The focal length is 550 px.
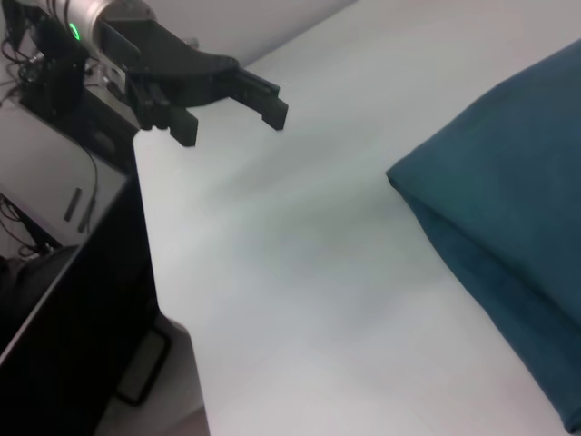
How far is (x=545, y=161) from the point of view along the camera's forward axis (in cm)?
43.0

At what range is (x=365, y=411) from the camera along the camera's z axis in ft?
1.143

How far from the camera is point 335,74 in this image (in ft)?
2.237

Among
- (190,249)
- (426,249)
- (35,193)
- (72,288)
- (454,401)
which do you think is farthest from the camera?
(35,193)

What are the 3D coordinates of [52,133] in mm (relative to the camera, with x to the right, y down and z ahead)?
(-748, -264, 1702)

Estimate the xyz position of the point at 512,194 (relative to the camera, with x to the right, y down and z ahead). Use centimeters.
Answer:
(16.5, -1.9, 42.2)

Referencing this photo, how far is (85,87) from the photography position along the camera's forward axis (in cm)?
173.6

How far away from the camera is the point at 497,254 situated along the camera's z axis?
390 mm

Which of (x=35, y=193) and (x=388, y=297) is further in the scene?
(x=35, y=193)

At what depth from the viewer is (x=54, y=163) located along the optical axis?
5.759 ft

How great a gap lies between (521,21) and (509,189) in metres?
0.256

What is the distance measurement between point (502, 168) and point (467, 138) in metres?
0.050

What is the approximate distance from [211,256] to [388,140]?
20.7 centimetres

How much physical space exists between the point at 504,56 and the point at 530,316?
31.2 centimetres

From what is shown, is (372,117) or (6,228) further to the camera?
(6,228)

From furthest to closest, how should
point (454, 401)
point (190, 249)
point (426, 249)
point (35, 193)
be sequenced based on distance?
point (35, 193) > point (190, 249) > point (426, 249) > point (454, 401)

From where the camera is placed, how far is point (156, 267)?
0.556 meters

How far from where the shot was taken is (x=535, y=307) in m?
0.349

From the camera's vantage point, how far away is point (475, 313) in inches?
14.37

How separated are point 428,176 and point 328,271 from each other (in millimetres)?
119

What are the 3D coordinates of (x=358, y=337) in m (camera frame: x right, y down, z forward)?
(0.044, 0.084, 0.391)

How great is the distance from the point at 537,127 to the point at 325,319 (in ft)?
0.778

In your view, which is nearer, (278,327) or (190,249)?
(278,327)
